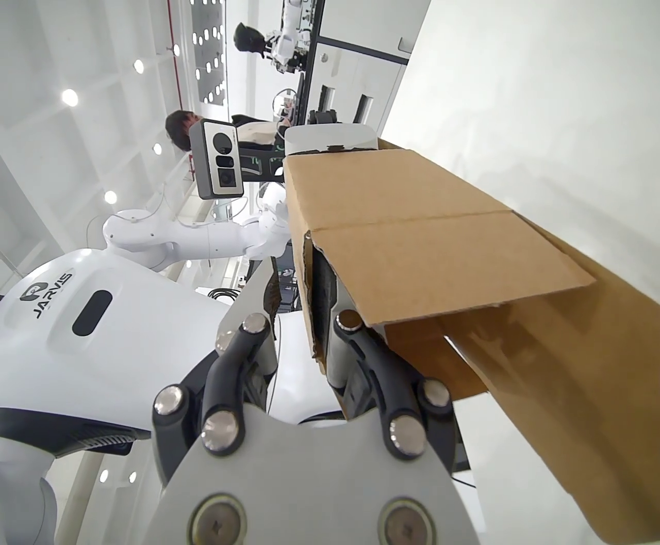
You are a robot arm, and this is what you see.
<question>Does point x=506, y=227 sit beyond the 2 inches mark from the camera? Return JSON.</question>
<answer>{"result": true}</answer>
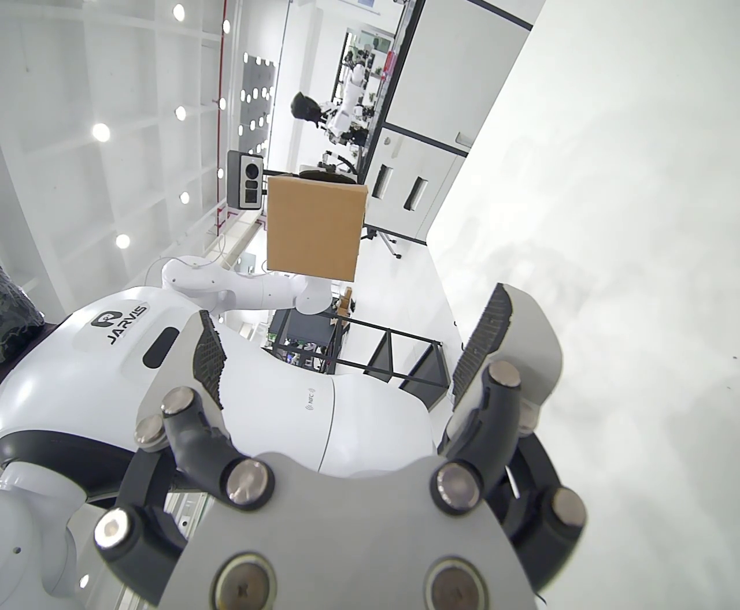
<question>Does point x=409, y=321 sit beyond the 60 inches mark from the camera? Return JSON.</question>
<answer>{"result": true}</answer>
